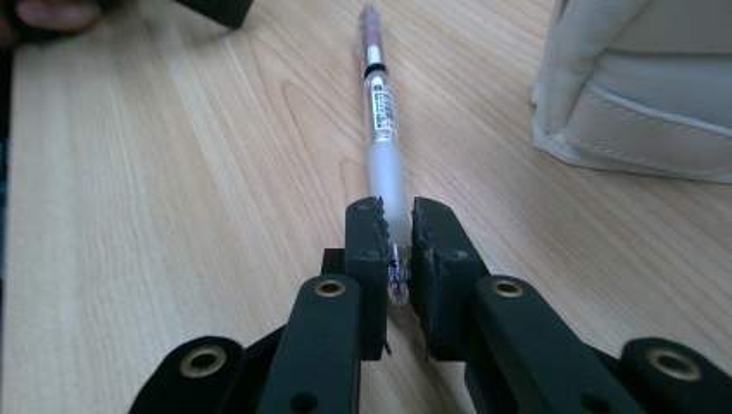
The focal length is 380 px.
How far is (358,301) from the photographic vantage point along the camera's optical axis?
0.218 ft

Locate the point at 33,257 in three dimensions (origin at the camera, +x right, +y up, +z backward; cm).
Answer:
(-12.3, -1.9, -13.8)

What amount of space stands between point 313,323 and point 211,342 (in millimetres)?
17

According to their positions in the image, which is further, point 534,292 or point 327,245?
point 327,245

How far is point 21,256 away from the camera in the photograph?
139 mm

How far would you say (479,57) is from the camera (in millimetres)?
166

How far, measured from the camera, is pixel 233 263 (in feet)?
0.409

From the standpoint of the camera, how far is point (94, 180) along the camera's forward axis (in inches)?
6.16

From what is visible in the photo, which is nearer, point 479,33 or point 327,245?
point 327,245

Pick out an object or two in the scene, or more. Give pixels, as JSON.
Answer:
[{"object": "clear pen", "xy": [384, 111]}]

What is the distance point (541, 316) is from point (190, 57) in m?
0.208

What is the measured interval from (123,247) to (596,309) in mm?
154

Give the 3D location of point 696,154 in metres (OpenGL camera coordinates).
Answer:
(0.089, 0.014, -0.100)

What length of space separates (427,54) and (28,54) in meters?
0.238

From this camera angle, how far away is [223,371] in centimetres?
5.5

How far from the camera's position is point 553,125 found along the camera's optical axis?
0.121 m

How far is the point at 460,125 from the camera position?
5.74 inches
